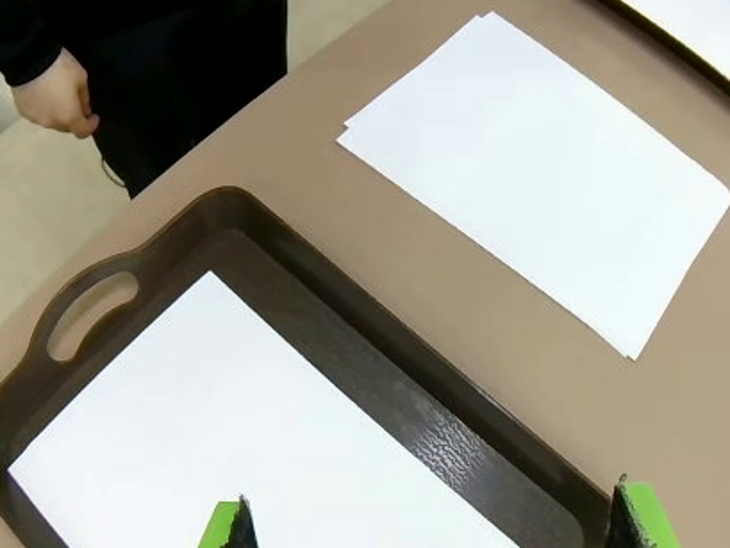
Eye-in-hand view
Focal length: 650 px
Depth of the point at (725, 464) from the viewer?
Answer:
43.4 cm from the camera.
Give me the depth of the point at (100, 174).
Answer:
Somewhere near 150.1 cm.
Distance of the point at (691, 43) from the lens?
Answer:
Around 60.7 cm.
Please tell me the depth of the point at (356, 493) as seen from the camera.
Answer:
Estimated at 41.0 cm.
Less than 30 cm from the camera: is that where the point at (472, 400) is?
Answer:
nope
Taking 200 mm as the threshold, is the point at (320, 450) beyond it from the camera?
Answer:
yep
